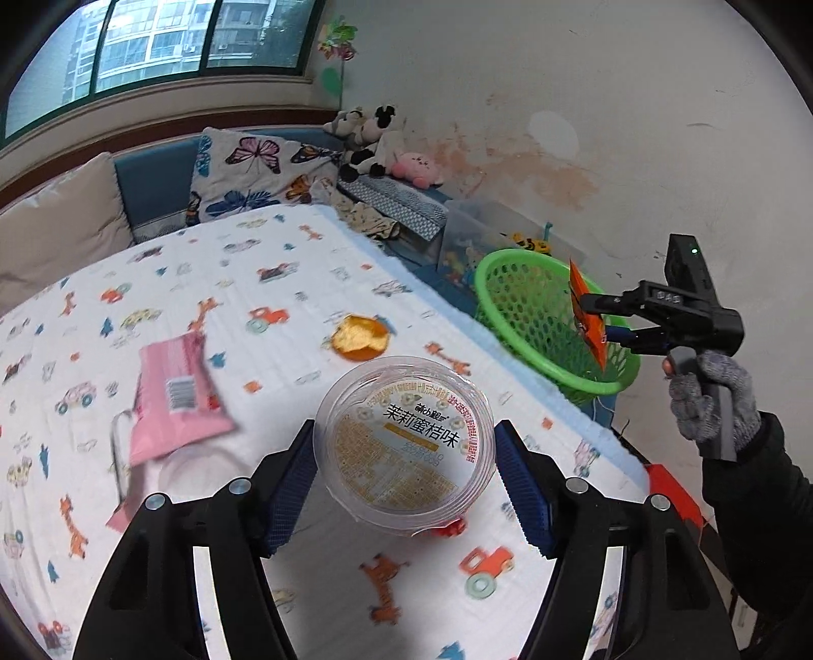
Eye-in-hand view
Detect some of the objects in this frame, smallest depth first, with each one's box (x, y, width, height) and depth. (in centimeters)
pink snack bag: [129, 332, 106, 136]; 16.4 cm
crumpled gold wrapper: [331, 315, 59, 46]; 27.2 cm
green plastic basket: [475, 249, 165, 157]; 51.9 cm
butterfly print pillow: [187, 128, 150, 96]; 82.7 cm
clear plastic storage box: [437, 199, 148, 90]; 83.8 cm
pink plush toy: [391, 153, 52, 36]; 109.0 cm
cow plush toy: [324, 105, 81, 78]; 110.9 cm

